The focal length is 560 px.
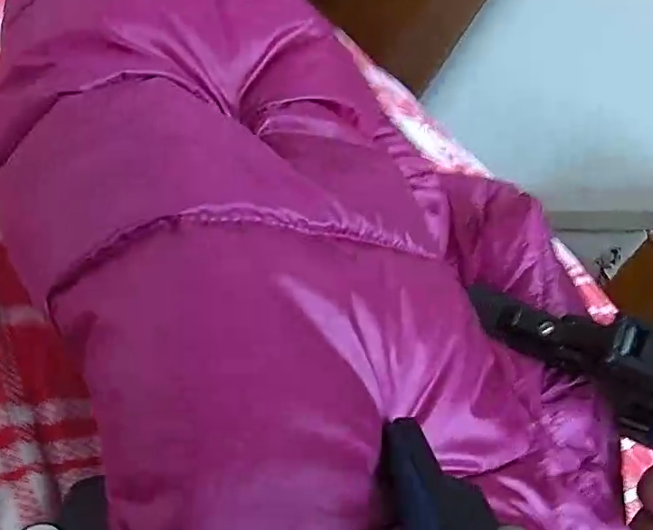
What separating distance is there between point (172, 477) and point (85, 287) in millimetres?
51

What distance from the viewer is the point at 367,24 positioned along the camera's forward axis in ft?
7.999

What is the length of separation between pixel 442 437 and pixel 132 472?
7.6 centimetres

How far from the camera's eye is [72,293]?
116 mm

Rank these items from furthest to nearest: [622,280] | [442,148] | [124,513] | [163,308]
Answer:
[622,280] > [442,148] > [163,308] > [124,513]

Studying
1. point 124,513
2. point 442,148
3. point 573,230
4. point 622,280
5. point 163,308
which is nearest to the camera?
point 124,513

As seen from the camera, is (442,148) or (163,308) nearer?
(163,308)

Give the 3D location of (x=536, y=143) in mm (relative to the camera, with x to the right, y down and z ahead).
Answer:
(797, -458, 1962)

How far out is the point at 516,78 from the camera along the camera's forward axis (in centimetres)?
199.9

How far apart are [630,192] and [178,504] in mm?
1980

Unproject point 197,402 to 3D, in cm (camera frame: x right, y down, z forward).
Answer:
(-2.3, 2.4, 9.5)

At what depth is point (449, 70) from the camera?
2212 mm

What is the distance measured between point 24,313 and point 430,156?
1.466 ft

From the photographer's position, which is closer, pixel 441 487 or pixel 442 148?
pixel 441 487

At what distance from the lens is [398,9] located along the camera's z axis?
2.301 metres

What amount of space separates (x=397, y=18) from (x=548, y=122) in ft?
2.789

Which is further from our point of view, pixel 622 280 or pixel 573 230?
pixel 573 230

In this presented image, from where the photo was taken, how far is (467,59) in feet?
7.035

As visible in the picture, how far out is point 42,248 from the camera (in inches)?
4.86

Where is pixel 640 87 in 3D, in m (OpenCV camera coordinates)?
(1.106, -0.619, 1.650)

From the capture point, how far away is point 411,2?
2.246m

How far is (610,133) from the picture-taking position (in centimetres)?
174.6

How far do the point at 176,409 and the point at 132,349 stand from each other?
0.056ft
